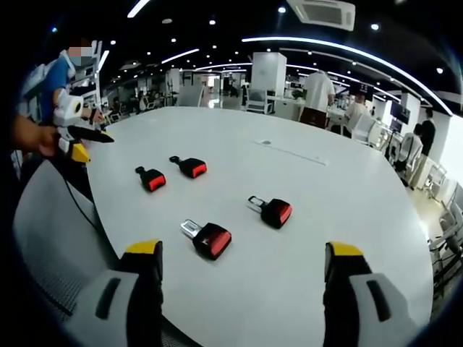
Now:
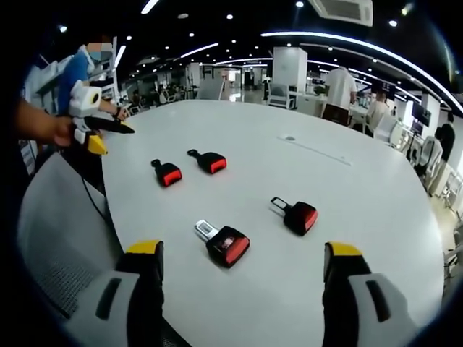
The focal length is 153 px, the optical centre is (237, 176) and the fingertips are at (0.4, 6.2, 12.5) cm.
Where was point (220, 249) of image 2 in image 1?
[205, 242]
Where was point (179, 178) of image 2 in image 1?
[163, 184]
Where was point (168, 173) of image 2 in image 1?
[153, 179]
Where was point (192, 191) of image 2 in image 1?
[176, 195]
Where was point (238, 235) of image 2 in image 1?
[220, 230]
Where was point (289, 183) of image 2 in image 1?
[266, 183]
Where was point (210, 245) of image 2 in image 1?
[196, 241]
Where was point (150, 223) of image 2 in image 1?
[138, 226]
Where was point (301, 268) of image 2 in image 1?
[280, 257]
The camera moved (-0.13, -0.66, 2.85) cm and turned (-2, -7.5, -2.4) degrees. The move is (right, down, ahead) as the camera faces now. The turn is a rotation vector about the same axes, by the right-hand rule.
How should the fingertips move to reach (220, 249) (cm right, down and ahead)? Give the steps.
Same point in image 1: (205, 242)
Lens distortion: small
Without the rotation = (205, 242) rotated by (2, 7.5, 2.4) degrees = (223, 234)
Disparity in y = 234 - 249 = -15 px
Pixels from centre = 234 - 176 = 58 px
Depth = (focal length × move down - pixels from centre × move ahead) / disparity = (153 × (-0.66) - 58 × 2.85) / (-15) = (-100.98 - 165.3) / (-15) = -266.28 / (-15) = 17.8 cm
Right of the camera ≈ -2.2 cm
Down from the camera ≈ 9.3 cm
From the fingertips = (right, down, depth) - fingertips = (-2.2, 9.3, 17.8) - (0.4, 6.2, 12.5) = (-2.6, 3.1, 5.3) cm
Between the fingers? no
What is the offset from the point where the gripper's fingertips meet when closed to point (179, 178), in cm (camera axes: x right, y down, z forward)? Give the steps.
Same point in image 1: (163, 184)
Lens distortion: small
Without the rotation = (163, 184) rotated by (2, 7.5, 2.4) degrees = (186, 176)
Disparity in x = 186 - 179 = 7 px, too small to triangulate
Depth ≈ 33.7 cm
Right of the camera ≈ -13.5 cm
Down from the camera ≈ 0.5 cm
From the fingertips = (right, down, depth) - fingertips = (-13.5, 0.5, 33.7) - (0.4, 6.2, 12.5) = (-13.9, -5.7, 21.2) cm
Between the fingers? no
